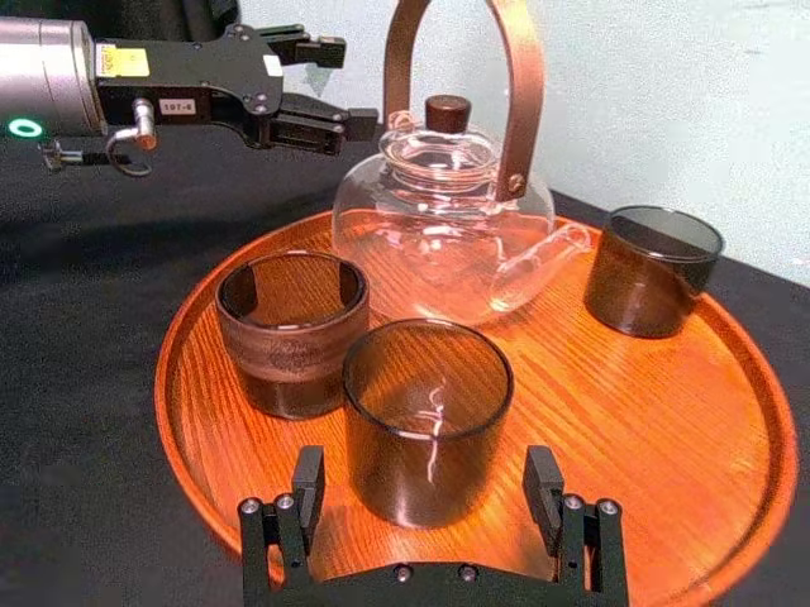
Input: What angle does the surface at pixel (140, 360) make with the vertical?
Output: about 90°
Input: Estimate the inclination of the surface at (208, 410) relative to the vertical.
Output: about 89°
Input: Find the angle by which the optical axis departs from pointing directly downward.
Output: about 54°
